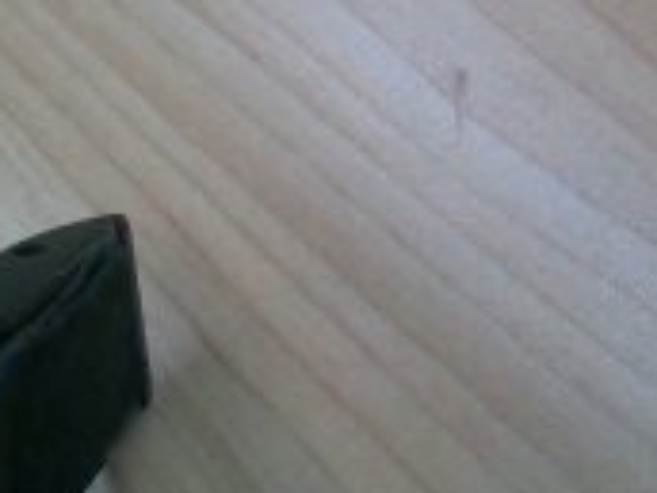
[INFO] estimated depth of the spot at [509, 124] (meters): 0.110
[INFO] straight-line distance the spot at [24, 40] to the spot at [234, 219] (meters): 0.044
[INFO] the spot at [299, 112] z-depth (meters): 0.115
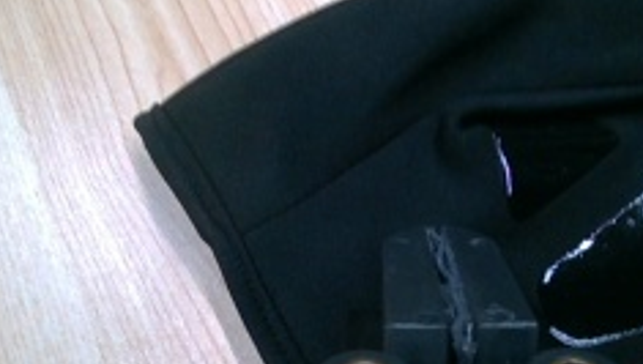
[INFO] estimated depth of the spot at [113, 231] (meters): 0.130
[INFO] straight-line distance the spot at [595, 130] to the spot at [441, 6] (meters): 0.037
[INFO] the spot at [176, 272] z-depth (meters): 0.124
